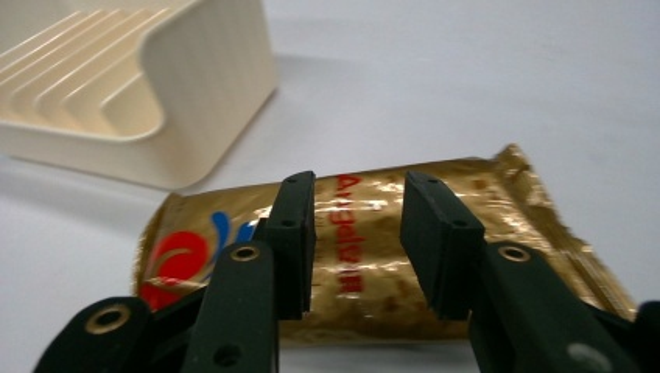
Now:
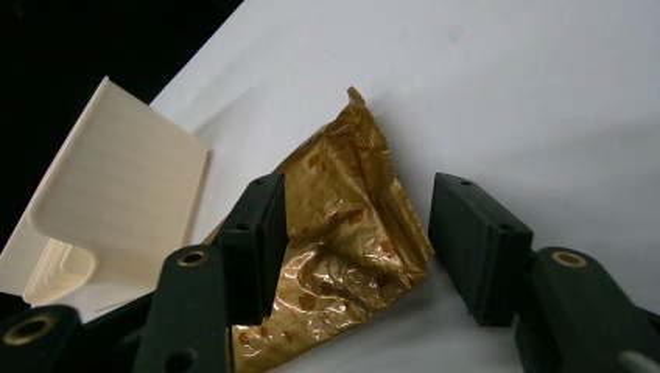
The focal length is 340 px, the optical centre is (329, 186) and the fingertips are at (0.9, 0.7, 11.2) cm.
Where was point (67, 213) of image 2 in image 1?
[167, 58]
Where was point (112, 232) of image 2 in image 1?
[184, 102]
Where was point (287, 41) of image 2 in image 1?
[402, 49]
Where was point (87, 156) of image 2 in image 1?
[211, 17]
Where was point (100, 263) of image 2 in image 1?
[162, 130]
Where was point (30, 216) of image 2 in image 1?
[142, 43]
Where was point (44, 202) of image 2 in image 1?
[158, 35]
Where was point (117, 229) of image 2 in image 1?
[189, 102]
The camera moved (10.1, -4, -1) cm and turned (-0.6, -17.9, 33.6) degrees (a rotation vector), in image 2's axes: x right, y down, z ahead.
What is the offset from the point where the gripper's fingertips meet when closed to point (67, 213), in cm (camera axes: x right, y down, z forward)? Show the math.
Same point in image 1: (167, 58)
Lens distortion: small
With the camera's turn undone = (167, 58) rotated by (0.6, 17.9, -33.6) degrees = (240, 139)
Shift in x = 240 - 67 = 173 px
Pixels from centre = 240 - 329 = -89 px
Depth = (focal length · move right - pixels from centre · move ahead) / shift = (340 · 10.1 - (-89) · (-1)) / 173 = (3434 - 89) / 173 = 3345 / 173 = 19.3 cm
Right of the camera = (x - centre x) · depth / focal length = (67 - 329) · 19.3 / 340 = -14.9 cm
Down from the camera = (y - centre y) · depth / focal length = (213 - 186) · 19.3 / 340 = 1.5 cm
Offset = (right, down, depth) - fingertips = (-14.9, 1.5, 19.3) - (0.9, 0.7, 11.2) = (-15.8, 0.8, 8.1) cm
If I closed now, would that point be between the fingertips? no
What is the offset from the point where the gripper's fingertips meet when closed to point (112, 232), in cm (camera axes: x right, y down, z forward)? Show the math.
Same point in image 1: (184, 102)
Lens distortion: small
With the camera's turn undone = (184, 102) rotated by (0.6, 17.9, -33.6) degrees = (272, 163)
Shift in x = 272 - 112 = 160 px
Pixels from centre = 272 - 329 = -57 px
Depth = (focal length · move right - pixels from centre · move ahead) / shift = (340 · 10.1 - (-57) · (-1)) / 160 = (3434 - 57) / 160 = 3377 / 160 = 21.1 cm
Right of the camera = (x - centre x) · depth / focal length = (112 - 329) · 21.1 / 340 = -13.5 cm
Down from the camera = (y - centre y) · depth / focal length = (232 - 186) · 21.1 / 340 = 2.9 cm
Offset = (right, down, depth) - fingertips = (-13.5, 2.9, 21.1) - (0.9, 0.7, 11.2) = (-14.4, 2.2, 9.9) cm
If I closed now, would that point be between the fingertips? no
